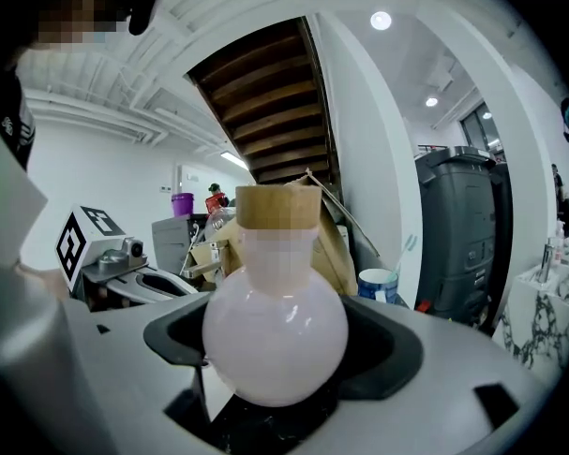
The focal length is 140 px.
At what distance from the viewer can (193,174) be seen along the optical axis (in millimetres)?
2417

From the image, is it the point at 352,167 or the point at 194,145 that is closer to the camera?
the point at 352,167

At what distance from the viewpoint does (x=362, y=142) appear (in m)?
0.762

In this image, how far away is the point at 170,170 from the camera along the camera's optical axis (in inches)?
76.88

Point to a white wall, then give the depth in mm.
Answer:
[372, 156], 648 mm

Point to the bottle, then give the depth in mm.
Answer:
(275, 337), 62 mm

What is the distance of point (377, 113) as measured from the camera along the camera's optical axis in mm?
449

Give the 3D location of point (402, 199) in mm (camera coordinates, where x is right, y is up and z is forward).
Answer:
(446, 103, 442)

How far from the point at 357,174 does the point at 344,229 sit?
486 millimetres

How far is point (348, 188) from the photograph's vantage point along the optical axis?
1612 millimetres

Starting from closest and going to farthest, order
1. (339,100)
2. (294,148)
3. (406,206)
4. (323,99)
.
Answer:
(406,206) < (339,100) < (323,99) < (294,148)

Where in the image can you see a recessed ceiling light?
(381, 22)

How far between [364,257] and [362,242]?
13.0 centimetres

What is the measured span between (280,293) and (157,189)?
2.721 metres

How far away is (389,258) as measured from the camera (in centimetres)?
56.6

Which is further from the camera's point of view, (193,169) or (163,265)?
(193,169)

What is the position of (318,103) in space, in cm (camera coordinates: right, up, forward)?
(39.7, 142.3, 129.0)

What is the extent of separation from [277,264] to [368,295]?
24.1 cm

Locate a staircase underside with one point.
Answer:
(261, 91)

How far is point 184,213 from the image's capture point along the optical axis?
2.762ft

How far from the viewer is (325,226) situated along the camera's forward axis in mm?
335
